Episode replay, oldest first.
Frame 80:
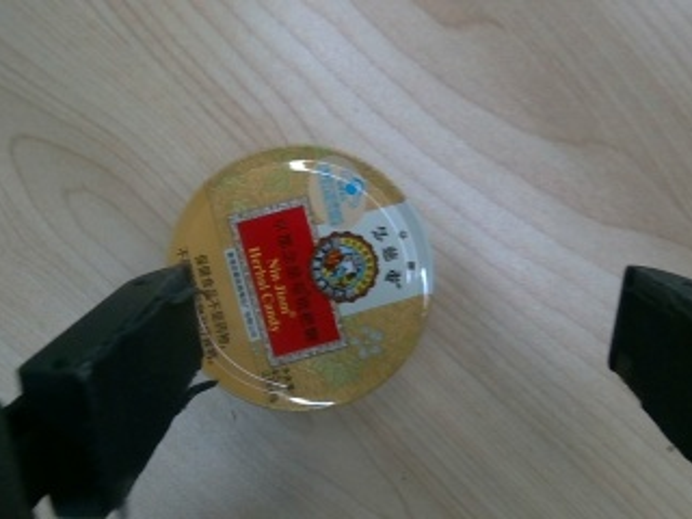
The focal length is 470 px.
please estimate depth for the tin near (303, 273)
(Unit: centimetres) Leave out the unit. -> 12.1
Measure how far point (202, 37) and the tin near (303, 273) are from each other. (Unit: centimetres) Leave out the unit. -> 7.9
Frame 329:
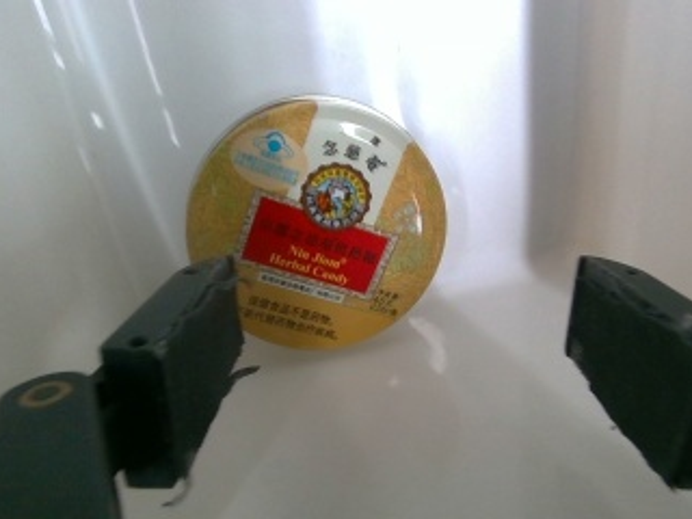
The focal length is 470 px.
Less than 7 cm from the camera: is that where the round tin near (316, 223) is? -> No.
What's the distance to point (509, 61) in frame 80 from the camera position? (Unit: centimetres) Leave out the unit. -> 14.2
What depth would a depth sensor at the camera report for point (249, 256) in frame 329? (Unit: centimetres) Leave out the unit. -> 12.4
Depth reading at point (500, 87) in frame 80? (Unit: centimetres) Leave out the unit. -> 14.3
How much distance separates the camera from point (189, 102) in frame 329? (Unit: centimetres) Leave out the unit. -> 13.2
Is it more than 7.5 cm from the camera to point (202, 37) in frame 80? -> Yes.
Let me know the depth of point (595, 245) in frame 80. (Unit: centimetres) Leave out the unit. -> 14.5
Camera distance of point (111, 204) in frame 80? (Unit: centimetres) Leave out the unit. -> 14.2
